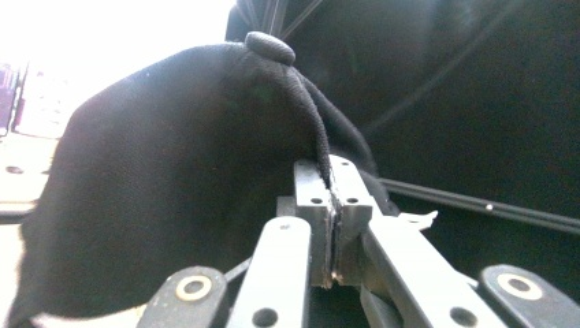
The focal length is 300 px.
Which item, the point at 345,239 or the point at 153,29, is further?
the point at 153,29

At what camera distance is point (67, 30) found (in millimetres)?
1565

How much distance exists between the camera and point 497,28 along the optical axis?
39.96 inches

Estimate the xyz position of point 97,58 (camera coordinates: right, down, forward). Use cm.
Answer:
(-106.8, -59.0, 163.4)

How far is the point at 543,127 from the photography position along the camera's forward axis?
36.41 inches

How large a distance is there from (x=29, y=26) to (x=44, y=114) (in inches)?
17.20

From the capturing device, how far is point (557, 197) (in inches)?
35.38

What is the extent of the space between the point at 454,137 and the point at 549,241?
0.42 meters

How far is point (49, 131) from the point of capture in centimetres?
158.2

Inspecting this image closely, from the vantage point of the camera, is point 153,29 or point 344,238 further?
point 153,29

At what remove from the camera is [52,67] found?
155.4 centimetres

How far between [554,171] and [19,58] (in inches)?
91.65

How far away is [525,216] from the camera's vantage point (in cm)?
93.1

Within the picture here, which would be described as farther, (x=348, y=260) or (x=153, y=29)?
(x=153, y=29)

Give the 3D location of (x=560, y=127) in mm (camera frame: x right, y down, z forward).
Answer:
(827, -112, 903)

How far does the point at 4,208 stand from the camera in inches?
39.68

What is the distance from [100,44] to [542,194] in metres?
2.11
